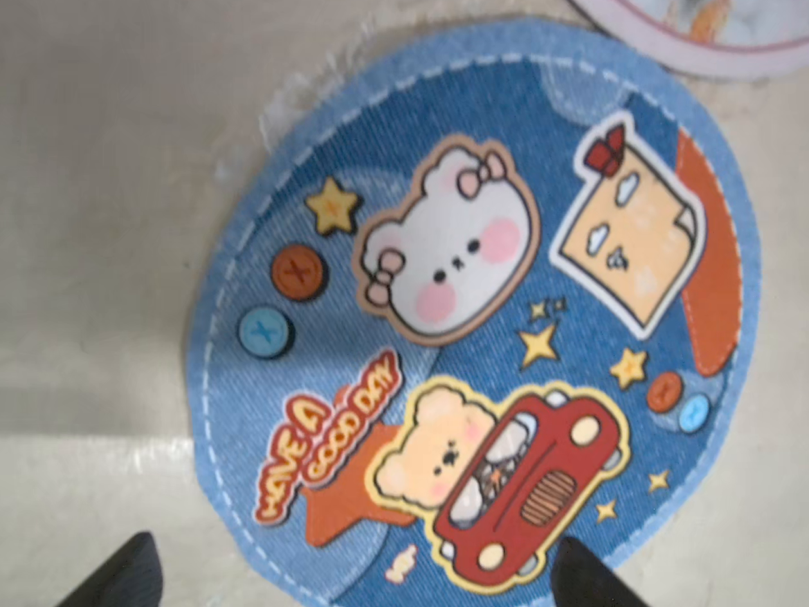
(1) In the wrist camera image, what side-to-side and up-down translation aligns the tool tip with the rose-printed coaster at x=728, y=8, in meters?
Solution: right by 0.090 metres / up by 0.104 metres
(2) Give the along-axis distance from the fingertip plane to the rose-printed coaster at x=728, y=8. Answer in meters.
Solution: ~0.069 metres
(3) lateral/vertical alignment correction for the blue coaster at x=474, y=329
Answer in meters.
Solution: right by 0.029 metres / up by 0.029 metres
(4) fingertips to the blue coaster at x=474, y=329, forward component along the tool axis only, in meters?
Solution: ~0.047 metres
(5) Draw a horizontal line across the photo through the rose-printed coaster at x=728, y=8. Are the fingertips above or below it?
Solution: below
